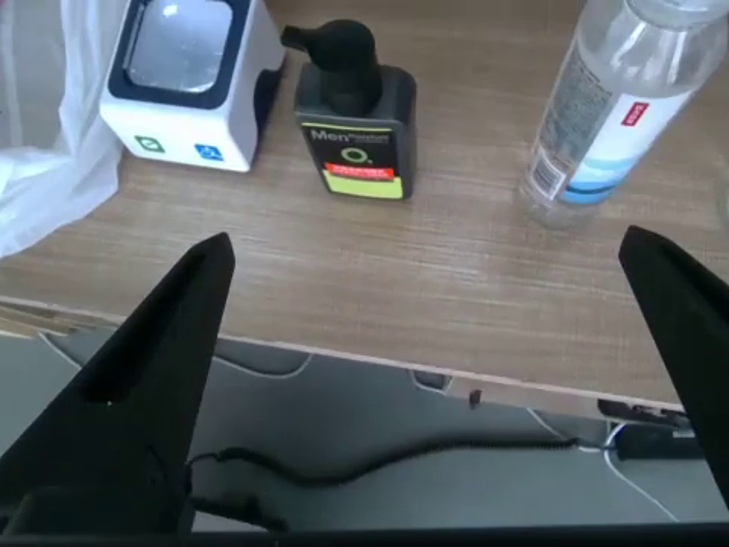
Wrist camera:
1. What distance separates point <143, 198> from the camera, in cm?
37.3cm.
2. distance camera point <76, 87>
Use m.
0.334m.
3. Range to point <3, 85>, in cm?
41.3cm.
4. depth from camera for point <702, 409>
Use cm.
8.6cm.
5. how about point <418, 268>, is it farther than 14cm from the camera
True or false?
True.
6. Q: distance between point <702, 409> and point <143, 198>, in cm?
37.3cm.
